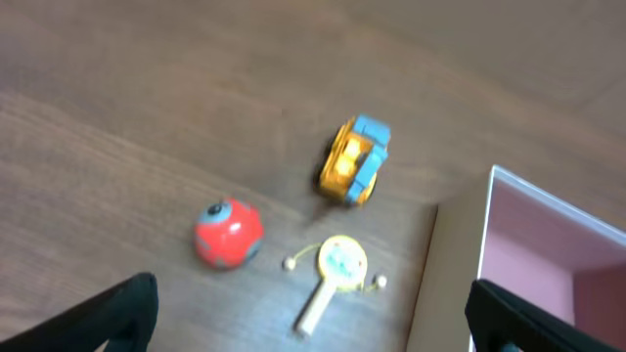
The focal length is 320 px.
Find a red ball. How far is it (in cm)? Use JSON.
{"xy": [229, 228], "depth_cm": 25.5}
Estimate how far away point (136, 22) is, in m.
0.412
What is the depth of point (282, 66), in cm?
44.3
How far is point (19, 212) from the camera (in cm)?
26.8
